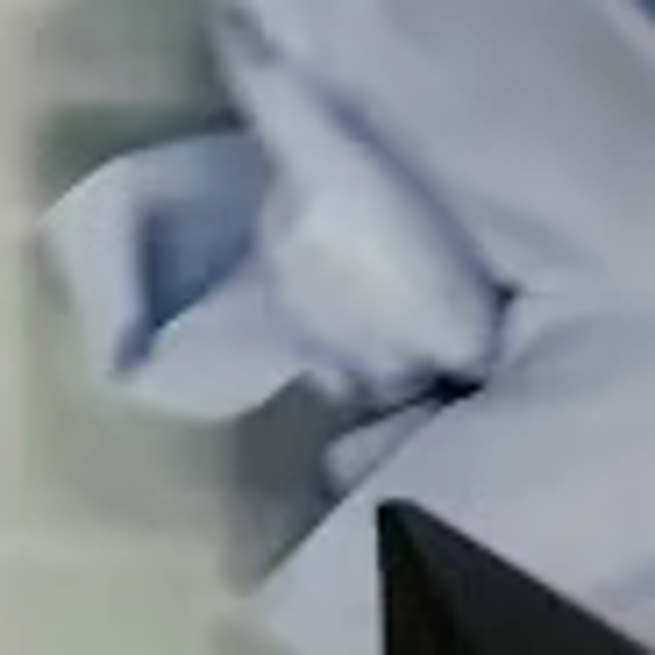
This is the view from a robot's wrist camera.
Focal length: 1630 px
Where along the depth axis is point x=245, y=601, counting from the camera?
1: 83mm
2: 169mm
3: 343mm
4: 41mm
3
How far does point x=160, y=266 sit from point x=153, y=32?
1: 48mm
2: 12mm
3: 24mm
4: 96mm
1
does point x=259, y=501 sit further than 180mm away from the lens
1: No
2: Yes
2
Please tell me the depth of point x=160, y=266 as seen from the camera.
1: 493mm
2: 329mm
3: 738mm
2
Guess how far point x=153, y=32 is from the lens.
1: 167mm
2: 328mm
2
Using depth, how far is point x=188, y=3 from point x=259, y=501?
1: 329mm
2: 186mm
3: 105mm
3
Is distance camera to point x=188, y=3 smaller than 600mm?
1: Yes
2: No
1
